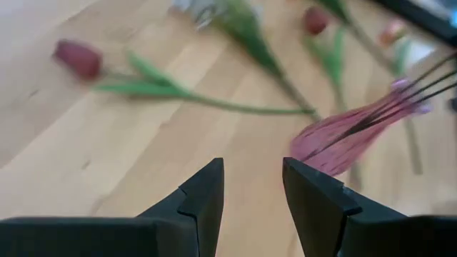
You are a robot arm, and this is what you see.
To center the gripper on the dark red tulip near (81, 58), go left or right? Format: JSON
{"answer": "left"}
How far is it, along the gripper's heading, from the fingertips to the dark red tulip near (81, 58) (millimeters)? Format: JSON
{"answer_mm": 172}
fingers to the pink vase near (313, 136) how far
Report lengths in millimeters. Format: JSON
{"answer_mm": 211}
